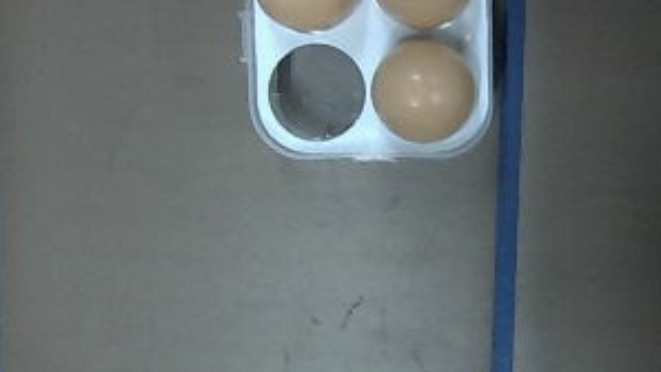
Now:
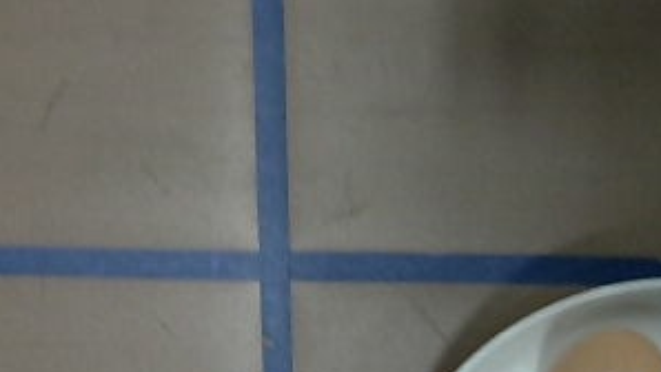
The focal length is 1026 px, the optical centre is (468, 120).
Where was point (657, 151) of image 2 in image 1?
out of view
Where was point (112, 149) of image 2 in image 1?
[391, 344]
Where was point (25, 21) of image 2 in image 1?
[338, 255]
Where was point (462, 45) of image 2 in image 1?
[639, 281]
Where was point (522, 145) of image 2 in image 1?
out of view
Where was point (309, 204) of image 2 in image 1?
out of view
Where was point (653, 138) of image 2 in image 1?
out of view
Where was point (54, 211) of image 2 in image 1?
out of view
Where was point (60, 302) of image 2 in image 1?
out of view
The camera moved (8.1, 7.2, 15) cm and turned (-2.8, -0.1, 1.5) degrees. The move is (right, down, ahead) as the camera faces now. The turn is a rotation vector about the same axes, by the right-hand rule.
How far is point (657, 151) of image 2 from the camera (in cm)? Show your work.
Same point in image 1: out of view, so can't triangulate
Depth by eye: about 32.2 cm
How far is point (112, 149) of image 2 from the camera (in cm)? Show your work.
Same point in image 1: (391, 344)
Lens distortion: small
With the camera's turn undone = (391, 344) rotated by (2.8, 0.1, -1.5) degrees = (399, 294)
Disparity in x = 399 - 112 = 287 px
Pixels from centre = 399 - 468 = -69 px
Depth = (focal length * move right - pixels from centre * move ahead) / disparity = (1026 * 8.1 - (-69) * 15) / 287 = (8310.6 - (-1035)) / 287 = 9345.6 / 287 = 32.6 cm
